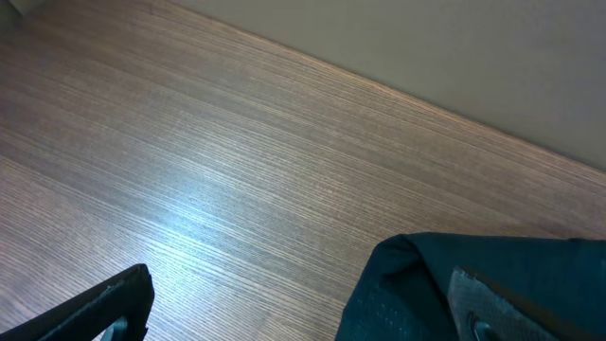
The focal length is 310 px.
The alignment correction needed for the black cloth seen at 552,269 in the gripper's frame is 0.22 m right and 0.12 m down.
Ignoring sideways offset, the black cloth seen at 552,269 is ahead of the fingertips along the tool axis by 0.13 m.
